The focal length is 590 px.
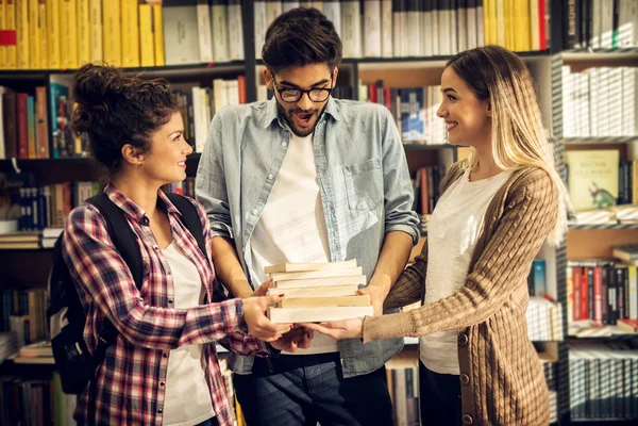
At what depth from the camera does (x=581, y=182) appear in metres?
2.71

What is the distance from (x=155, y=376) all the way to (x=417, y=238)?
72cm

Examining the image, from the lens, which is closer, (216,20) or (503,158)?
(503,158)

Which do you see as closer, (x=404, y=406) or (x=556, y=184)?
(x=556, y=184)

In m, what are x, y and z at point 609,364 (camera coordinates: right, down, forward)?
(1.31, 0.68, 2.66)

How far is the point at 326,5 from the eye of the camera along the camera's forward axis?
8.24ft

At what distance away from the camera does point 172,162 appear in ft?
4.40

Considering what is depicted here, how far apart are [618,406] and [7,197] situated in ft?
9.69

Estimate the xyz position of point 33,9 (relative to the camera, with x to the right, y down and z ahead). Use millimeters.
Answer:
(-1250, -891, 2586)

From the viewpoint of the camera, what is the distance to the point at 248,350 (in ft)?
4.55

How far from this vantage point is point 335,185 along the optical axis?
1.47 m

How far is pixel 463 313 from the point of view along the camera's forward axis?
1.25 metres

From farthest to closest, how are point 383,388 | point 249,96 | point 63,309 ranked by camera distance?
point 249,96 → point 383,388 → point 63,309

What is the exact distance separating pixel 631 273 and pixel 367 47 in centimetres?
157

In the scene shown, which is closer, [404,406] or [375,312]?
[375,312]

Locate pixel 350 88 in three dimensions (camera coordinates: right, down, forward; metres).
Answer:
(0.14, -0.54, 2.59)

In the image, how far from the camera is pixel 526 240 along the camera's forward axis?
1250 millimetres

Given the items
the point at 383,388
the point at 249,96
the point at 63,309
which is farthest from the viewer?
the point at 249,96

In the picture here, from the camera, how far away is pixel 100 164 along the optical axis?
52.2 inches

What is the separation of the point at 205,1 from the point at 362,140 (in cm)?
140

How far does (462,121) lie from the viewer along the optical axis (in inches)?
55.0

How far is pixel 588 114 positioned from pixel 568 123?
0.31 ft

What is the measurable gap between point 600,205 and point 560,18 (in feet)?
2.79
